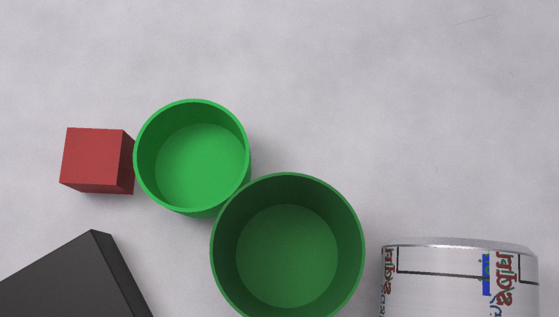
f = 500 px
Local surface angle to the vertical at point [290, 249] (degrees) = 90
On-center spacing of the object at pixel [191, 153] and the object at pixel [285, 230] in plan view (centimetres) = 7.1
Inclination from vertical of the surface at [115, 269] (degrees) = 0
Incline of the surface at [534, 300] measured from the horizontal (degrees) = 49
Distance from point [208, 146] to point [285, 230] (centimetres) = 6.8
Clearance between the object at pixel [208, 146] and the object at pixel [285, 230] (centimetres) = 0.7
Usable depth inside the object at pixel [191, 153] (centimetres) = 3.3
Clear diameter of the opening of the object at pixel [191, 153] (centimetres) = 5.7
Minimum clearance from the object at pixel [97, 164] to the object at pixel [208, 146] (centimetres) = 1.1
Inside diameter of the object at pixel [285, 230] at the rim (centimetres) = 6.8
